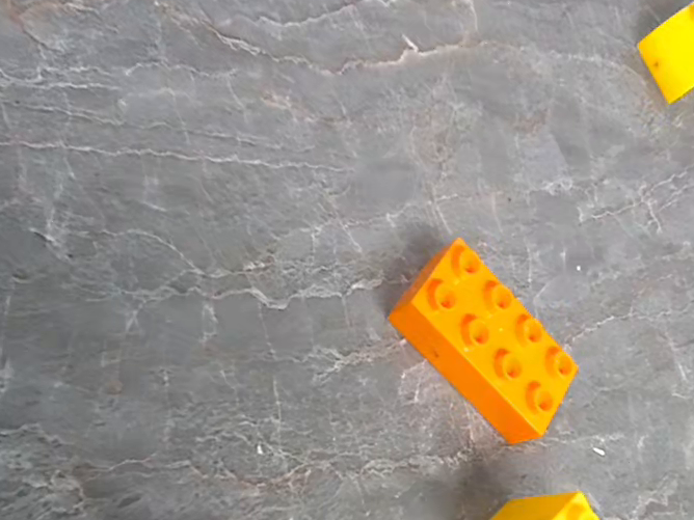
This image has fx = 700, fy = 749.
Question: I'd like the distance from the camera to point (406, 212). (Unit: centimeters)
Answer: approx. 25.5 centimeters

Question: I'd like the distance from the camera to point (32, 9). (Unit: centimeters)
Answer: approx. 22.4 centimeters

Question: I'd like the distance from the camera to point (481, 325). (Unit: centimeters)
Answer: approx. 22.7 centimeters

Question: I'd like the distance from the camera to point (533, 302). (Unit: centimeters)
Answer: approx. 26.7 centimeters

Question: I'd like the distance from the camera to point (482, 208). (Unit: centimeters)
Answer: approx. 27.1 centimeters

